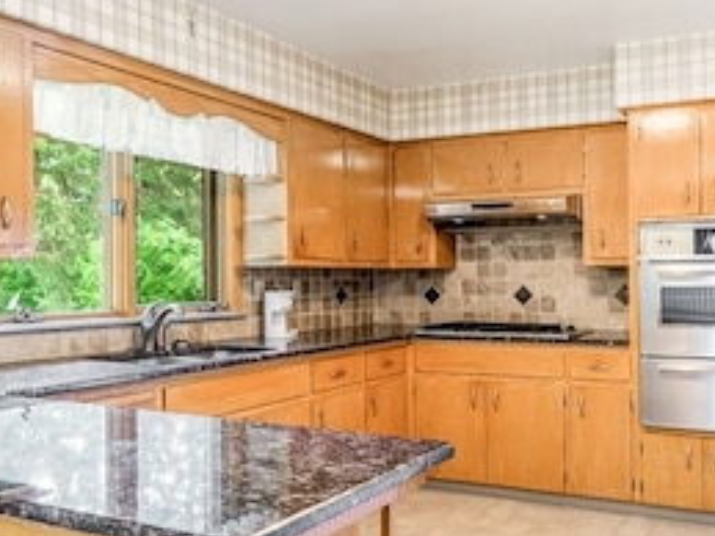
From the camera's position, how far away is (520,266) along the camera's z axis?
4.93 meters

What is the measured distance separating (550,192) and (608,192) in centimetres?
34

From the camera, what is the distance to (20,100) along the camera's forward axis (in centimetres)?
283

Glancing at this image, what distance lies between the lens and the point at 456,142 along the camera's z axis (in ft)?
15.9

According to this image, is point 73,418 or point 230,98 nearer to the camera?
point 73,418

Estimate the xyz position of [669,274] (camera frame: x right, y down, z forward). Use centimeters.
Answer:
(163, 4, 386)

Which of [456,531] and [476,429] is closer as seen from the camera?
[456,531]

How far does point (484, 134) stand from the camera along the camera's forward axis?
15.5ft

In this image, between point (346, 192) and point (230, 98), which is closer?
point (230, 98)

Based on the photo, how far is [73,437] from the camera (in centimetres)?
163

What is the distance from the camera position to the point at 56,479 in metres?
1.30

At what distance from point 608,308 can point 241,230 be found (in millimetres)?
2218

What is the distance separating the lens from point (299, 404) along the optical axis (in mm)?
3742

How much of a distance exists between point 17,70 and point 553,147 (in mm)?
2836

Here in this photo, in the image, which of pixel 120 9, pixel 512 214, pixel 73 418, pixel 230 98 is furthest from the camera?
pixel 512 214

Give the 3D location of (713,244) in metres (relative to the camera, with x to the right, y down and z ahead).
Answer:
(1.82, -0.11, 3.77)

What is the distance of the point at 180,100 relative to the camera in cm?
355

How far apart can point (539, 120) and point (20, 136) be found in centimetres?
282

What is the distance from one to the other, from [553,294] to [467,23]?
185 cm

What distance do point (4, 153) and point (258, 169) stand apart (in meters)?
1.41

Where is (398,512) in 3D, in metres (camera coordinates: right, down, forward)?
(0.24, 1.34, 4.08)

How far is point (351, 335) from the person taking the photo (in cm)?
481

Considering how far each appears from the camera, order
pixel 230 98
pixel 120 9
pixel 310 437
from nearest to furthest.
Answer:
pixel 310 437 → pixel 120 9 → pixel 230 98
